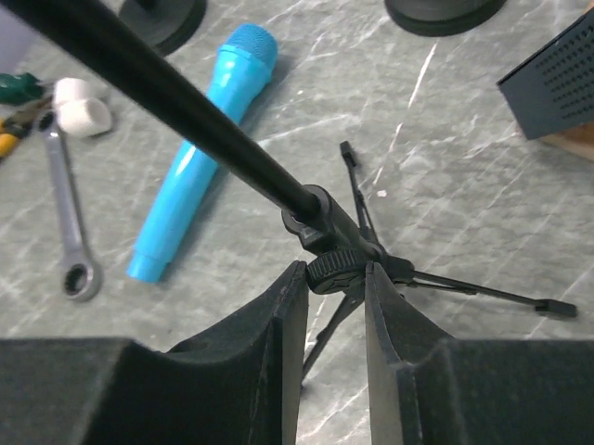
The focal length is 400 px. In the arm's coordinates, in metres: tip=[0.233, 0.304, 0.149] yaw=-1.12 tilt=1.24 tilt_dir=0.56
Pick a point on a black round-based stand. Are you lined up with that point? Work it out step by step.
Black round-based stand: pixel (455, 19)
Going straight down, the gripper lands at: (336, 271)
Error right in the picture ≈ 0.053 m
Error up in the picture ≈ 0.231 m
Picture right, in the arm's axes = (cos(yaw), sin(yaw)) = (cos(-1.12), sin(-1.12)) = (0.436, -0.900)
Picture up, in the arm's axes = (-sin(yaw), cos(yaw)) = (0.900, 0.436)
Move = error right × picture right + error up × picture up = 0.053 × (0.436, -0.900) + 0.231 × (0.900, 0.436) = (0.231, 0.053) m
New position = tip + move = (0.233, 0.304) + (0.231, 0.053) = (0.464, 0.357) m
Distance to move = √(0.231² + 0.053²) = 0.237 m
Lined up (within 0.02 m)? 0.237 ≥ 0.02, so no
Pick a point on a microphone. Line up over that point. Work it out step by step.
Microphone: pixel (247, 56)
Going straight down, the gripper lands at: (336, 271)
Error right in the picture ≈ -0.114 m
Error up in the picture ≈ 0.209 m
Picture right, in the arm's axes = (cos(yaw), sin(yaw)) = (cos(-1.12), sin(-1.12)) = (0.436, -0.900)
Picture up, in the arm's axes = (-sin(yaw), cos(yaw)) = (0.900, 0.436)
Move = error right × picture right + error up × picture up = -0.114 × (0.436, -0.900) + 0.209 × (0.900, 0.436) = (0.138, 0.194) m
New position = tip + move = (0.233, 0.304) + (0.138, 0.194) = (0.371, 0.498) m
Distance to move = √(0.138² + 0.194²) = 0.238 m
Already lined up (within 0.02 m)? 0.238 ≥ 0.02, so no
